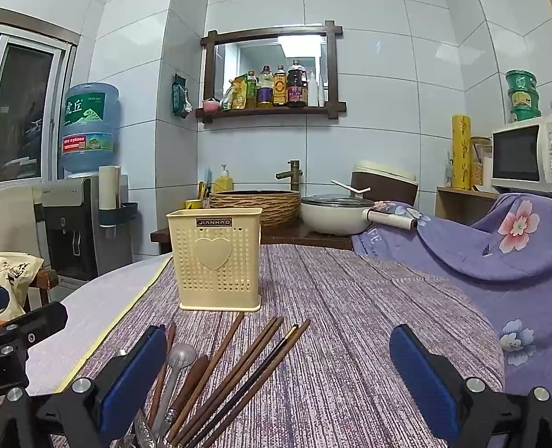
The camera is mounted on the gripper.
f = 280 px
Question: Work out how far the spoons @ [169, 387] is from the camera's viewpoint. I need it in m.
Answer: In this image, the depth of the spoons @ [169, 387] is roughly 0.232 m.

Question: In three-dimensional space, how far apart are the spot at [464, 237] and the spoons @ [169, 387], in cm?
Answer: The actual distance between the spot at [464, 237] and the spoons @ [169, 387] is close to 88.7 cm.

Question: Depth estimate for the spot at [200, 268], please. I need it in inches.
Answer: The distance from the camera to the spot at [200, 268] is 16.0 in.

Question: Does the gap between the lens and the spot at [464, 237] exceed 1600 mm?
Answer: No.

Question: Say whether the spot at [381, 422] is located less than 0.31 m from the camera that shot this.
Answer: Yes.

